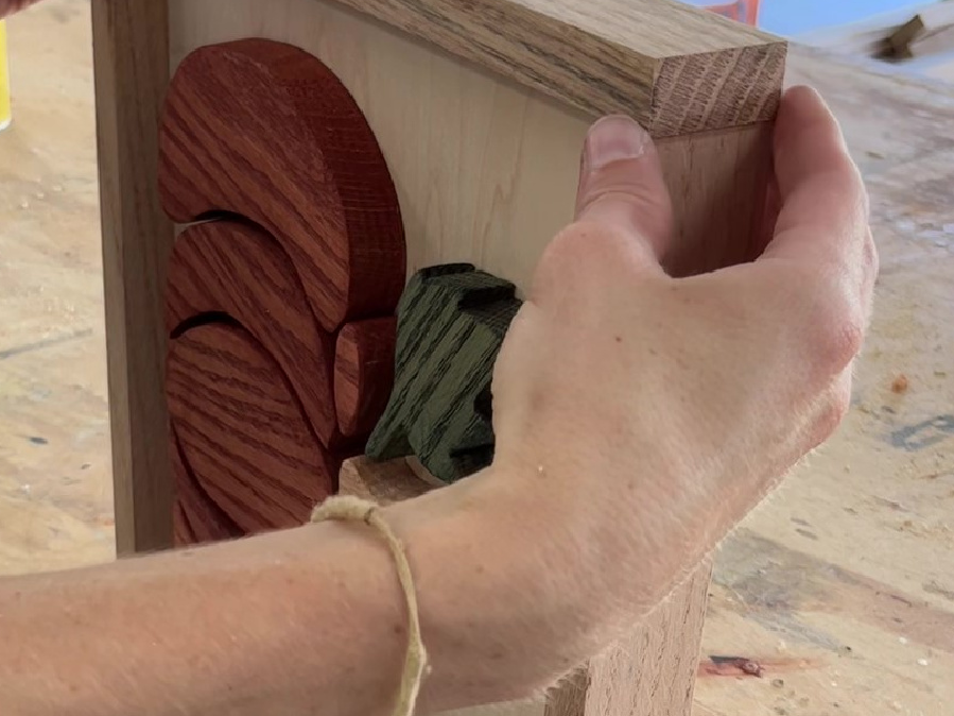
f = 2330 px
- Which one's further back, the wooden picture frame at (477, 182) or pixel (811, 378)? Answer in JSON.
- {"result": "wooden picture frame at (477, 182)"}
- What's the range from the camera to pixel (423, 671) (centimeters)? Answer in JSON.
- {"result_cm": 57.8}
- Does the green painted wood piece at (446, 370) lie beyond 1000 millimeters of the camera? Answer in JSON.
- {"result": false}
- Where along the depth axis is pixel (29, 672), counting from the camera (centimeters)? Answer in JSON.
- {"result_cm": 56.7}
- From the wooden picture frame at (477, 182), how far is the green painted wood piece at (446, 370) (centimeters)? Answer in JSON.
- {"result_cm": 5.7}
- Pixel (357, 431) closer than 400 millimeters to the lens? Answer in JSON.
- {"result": false}
